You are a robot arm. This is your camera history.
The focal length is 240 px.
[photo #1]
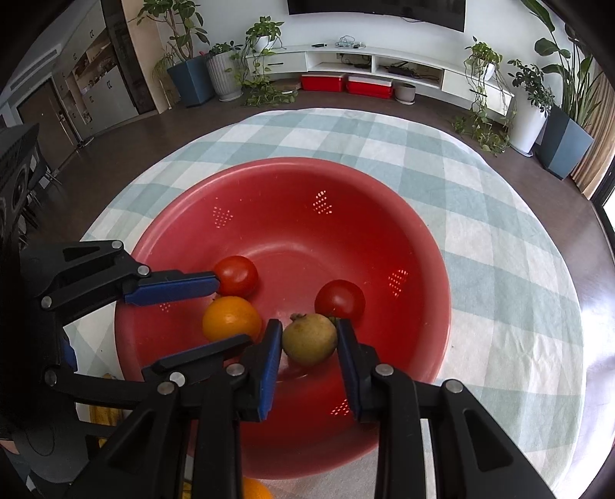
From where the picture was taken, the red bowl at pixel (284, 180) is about 0.168m away.
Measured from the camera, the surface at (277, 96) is 1.469m away.
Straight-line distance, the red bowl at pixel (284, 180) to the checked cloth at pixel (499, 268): 0.205m.
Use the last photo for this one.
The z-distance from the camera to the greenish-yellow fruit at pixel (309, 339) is 0.104m.
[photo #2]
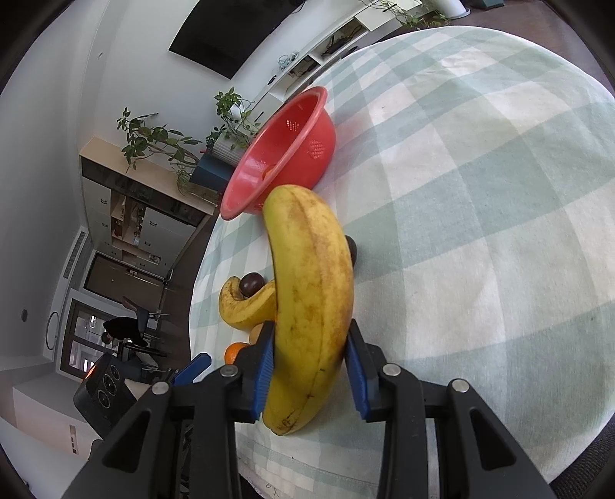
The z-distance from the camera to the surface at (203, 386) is 0.065m.
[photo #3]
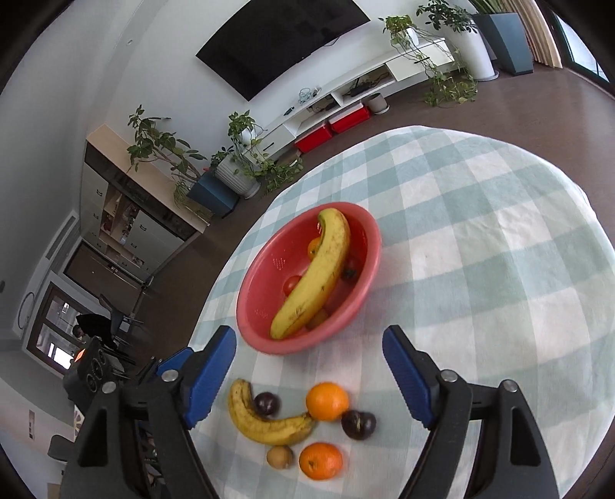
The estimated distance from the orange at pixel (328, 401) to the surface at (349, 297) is 0.092m.
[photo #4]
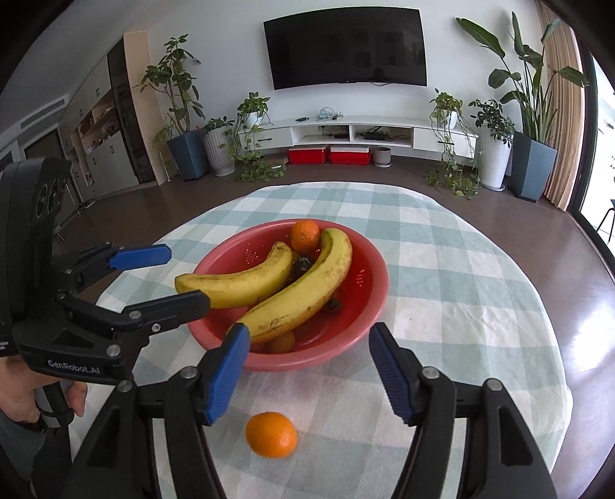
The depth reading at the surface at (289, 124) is 1.732m.
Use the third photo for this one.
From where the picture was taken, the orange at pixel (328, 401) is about 0.175m away.
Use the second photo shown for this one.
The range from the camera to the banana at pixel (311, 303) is 0.089m.
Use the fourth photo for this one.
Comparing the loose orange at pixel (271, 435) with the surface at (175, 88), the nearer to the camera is the loose orange at pixel (271, 435).
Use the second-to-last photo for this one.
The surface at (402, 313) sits 0.208m from the camera.
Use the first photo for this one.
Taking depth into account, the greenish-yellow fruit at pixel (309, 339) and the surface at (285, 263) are 0.089m apart.
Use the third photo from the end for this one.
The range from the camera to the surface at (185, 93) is 1.670m.
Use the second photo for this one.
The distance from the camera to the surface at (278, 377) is 0.103m.
